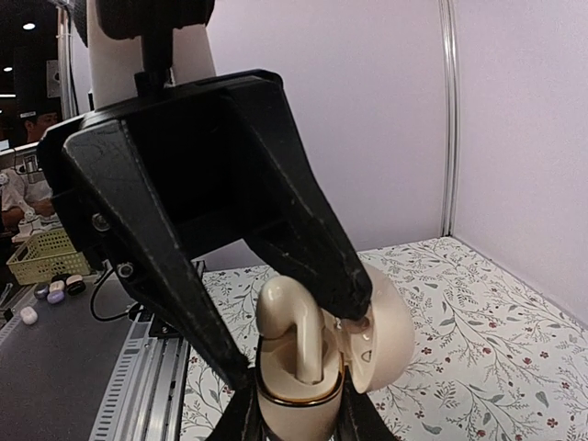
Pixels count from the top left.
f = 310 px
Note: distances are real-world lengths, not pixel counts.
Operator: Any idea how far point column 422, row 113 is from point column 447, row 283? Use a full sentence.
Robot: The distance from point column 422, row 113 to point column 447, row 283 is 46.9 cm.
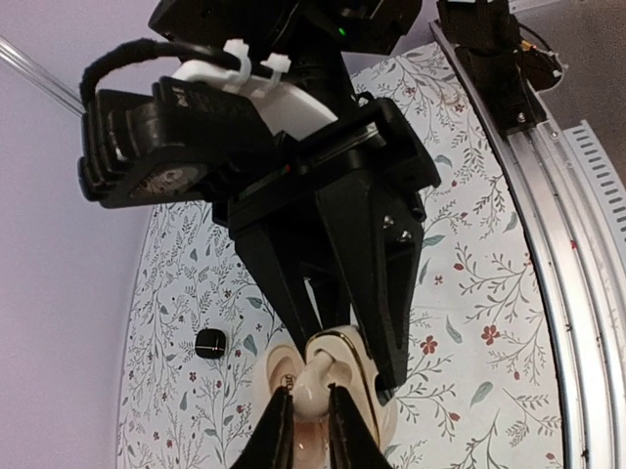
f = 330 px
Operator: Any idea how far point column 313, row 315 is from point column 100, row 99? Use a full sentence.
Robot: The distance from point column 313, row 315 to point column 100, row 99 is 10.8 cm.
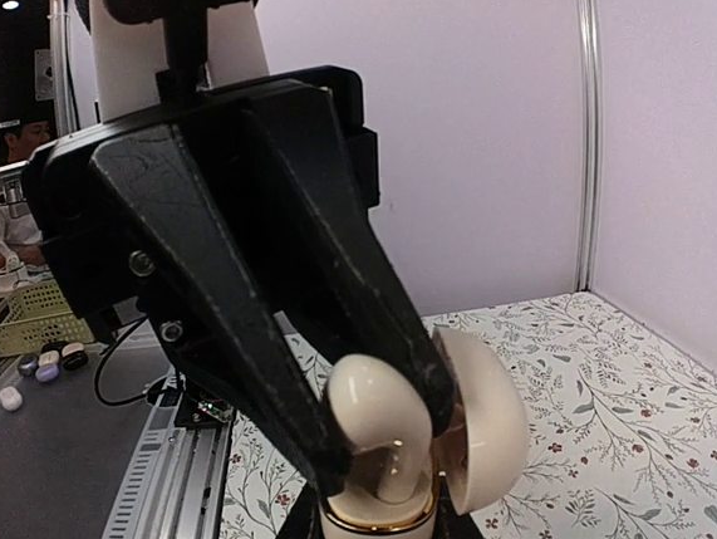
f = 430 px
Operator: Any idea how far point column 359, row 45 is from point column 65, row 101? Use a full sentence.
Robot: The distance from point column 359, row 45 to point column 65, row 101 is 54.5 cm.
